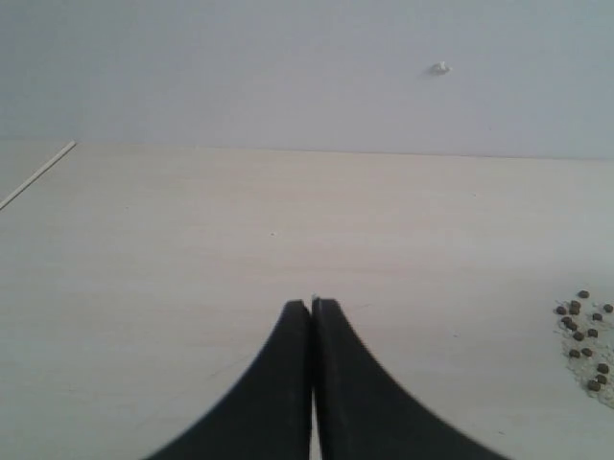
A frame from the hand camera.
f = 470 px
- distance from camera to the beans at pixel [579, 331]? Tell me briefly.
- The distance between the lens and the beans at pixel [579, 331] is 39.7cm.
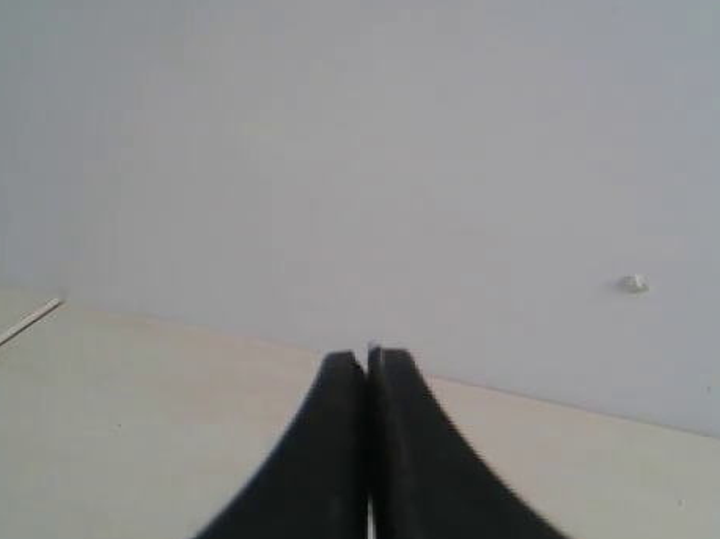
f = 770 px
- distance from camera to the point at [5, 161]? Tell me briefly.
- The distance between the lens and the point at [5, 161] is 73.8cm.
